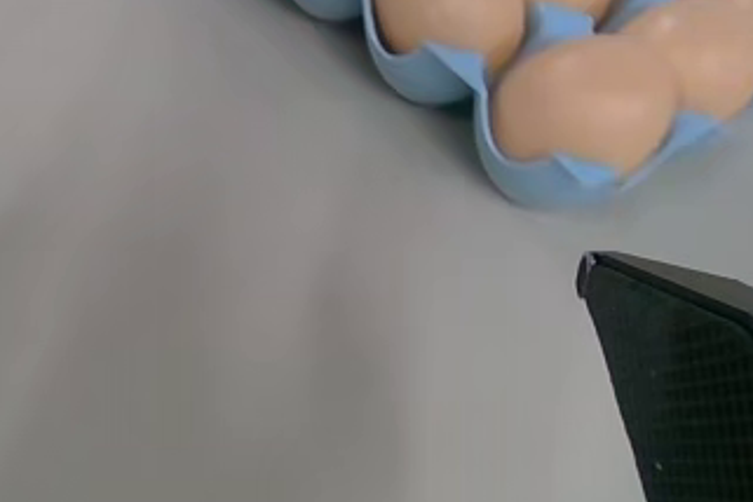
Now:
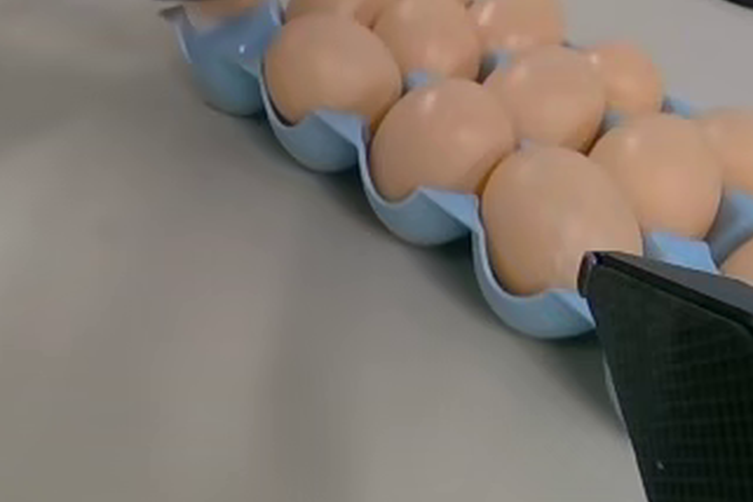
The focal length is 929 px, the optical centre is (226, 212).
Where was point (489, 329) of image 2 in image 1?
[378, 94]
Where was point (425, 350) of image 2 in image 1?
[310, 107]
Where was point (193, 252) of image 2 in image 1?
[103, 15]
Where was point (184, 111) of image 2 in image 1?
out of view
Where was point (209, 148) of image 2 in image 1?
out of view
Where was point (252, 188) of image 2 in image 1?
out of view
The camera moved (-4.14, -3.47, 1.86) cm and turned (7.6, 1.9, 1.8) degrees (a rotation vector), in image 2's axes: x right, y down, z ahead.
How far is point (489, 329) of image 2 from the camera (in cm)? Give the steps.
Match in image 1: (378, 94)
Lens distortion: small
With the camera's turn undone = (378, 94) rotated by (-7.6, -1.9, -1.8) degrees = (344, 214)
Shift in x = 344 - 489 = -145 px
Pixels from centre = 344 - 226 = 118 px
Depth = (focal length · move right - pixels from centre · move ahead) / shift = (929 · (-4.14) - 118 · 1.86) / (-145) = (-3846.06 - 219.48) / (-145) = -4065.54 / (-145) = 28.0 cm
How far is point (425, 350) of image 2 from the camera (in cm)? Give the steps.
Match in image 1: (310, 107)
Lens distortion: small
With the camera's turn undone = (310, 107) rotated by (-7.6, -1.9, -1.8) degrees = (277, 229)
Shift in x = 277 - 425 = -148 px
Pixels from centre = 277 - 226 = 51 px
Depth = (focal length · move right - pixels from centre · move ahead) / shift = (929 · (-4.14) - 51 · 1.86) / (-148) = (-3846.06 - 94.86) / (-148) = -3940.92 / (-148) = 26.6 cm
